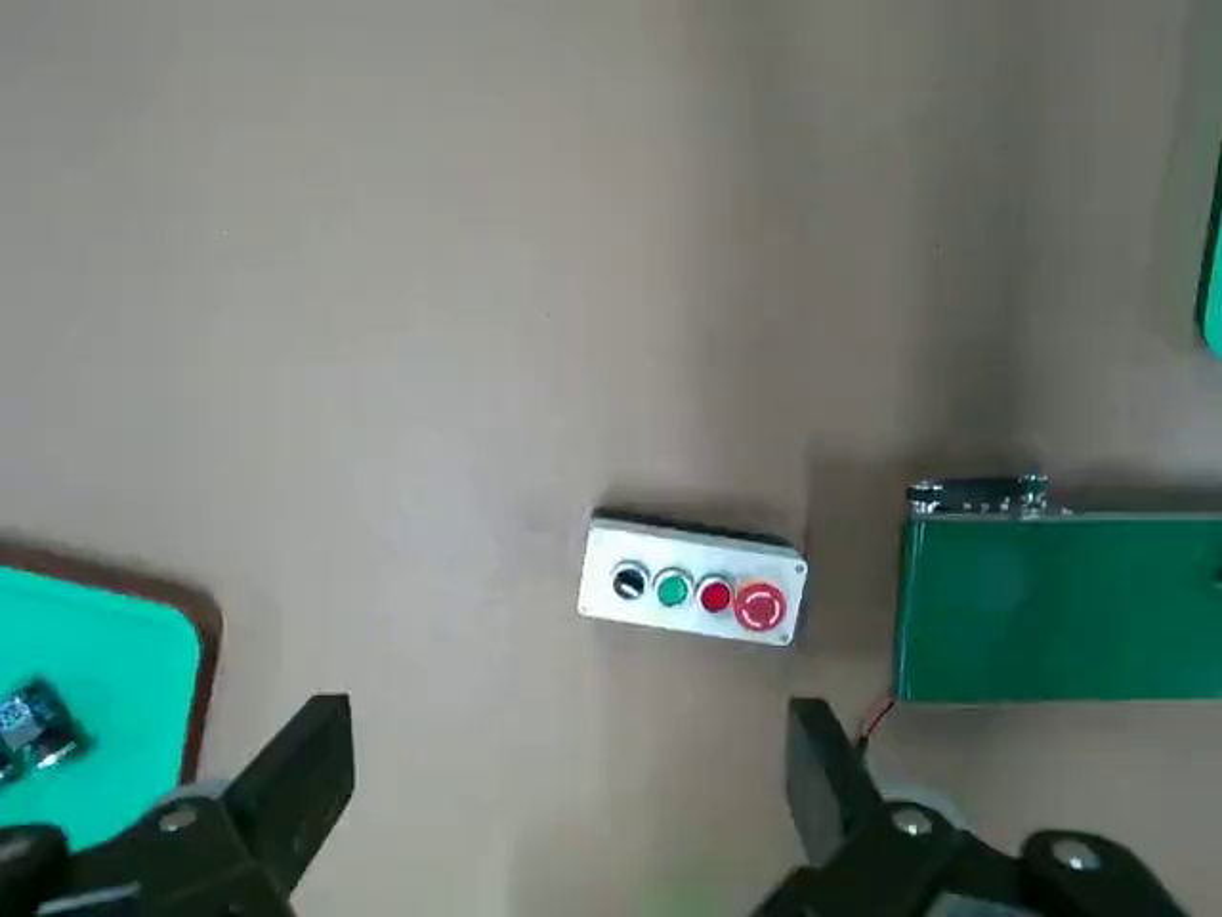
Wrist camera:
Input: If you wanted to hide one of these under the other, which would go on top, the red button near (760,602) or the control box near (663,574)?
Output: the control box
Input: Along a one-metre shelf, which could you line up more of, end to end: the control box near (663,574) or the red button near (760,602)?
Output: the red button
